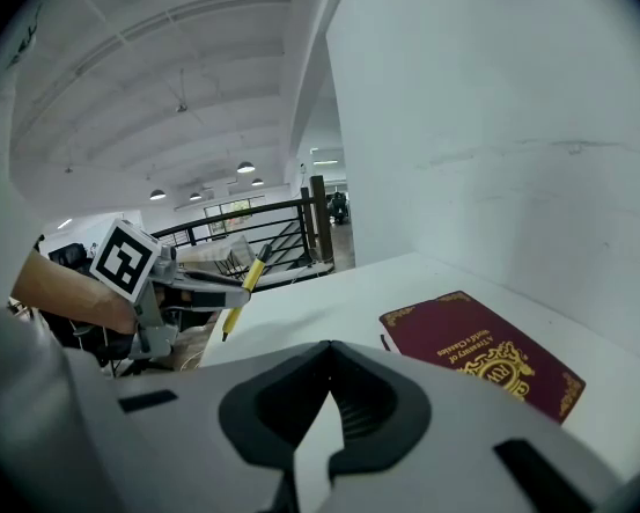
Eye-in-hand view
Give me the range from the camera to the spot at pixel column 277, row 188.
Options: 958.9 centimeters | 3034.2 centimeters | 1705.7 centimeters | 539.0 centimeters
=> 539.0 centimeters
Quick check: how far is the spot at pixel column 409, row 115 from the spot at pixel column 383, row 315?
Options: 58.7 centimeters | 12.6 centimeters | 27.2 centimeters
=> 58.7 centimeters
How far into the scene is the spot at pixel column 383, row 315, counting from the camera?
Options: 23.1 centimeters | 13.4 centimeters
=> 23.1 centimeters
From where this photo was taken, how far away is the spot at pixel column 409, row 115?
Options: 21.0 centimeters | 41.7 centimeters
=> 41.7 centimeters
Q: distance between the spot at pixel column 207, row 354 and the spot at pixel column 277, row 188?
Options: 399.5 centimeters | 577.7 centimeters | 191.1 centimeters | 276.3 centimeters
=> 577.7 centimeters
